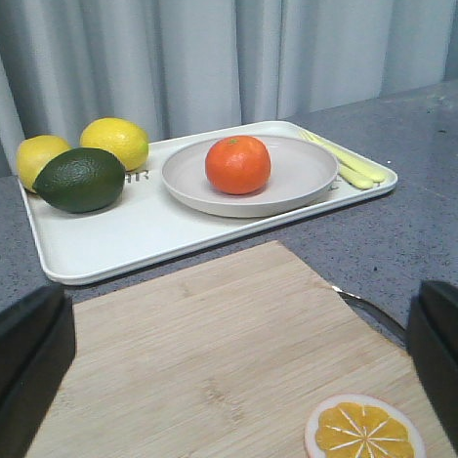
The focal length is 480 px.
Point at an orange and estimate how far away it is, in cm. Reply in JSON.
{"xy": [237, 165], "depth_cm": 48.3}
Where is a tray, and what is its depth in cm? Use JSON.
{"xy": [146, 229], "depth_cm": 45.5}
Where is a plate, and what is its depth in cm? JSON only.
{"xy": [305, 169], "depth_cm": 57.5}
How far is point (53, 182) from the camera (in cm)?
45.6
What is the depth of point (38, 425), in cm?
8.9
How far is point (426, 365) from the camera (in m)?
0.097
